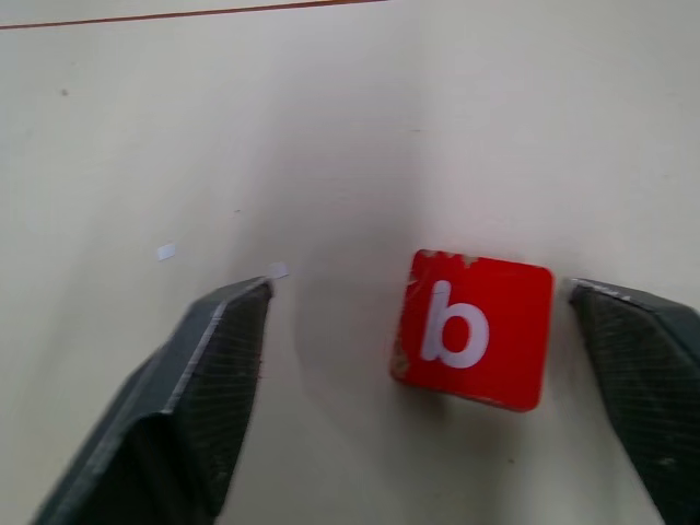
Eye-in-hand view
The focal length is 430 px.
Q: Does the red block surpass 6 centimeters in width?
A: no
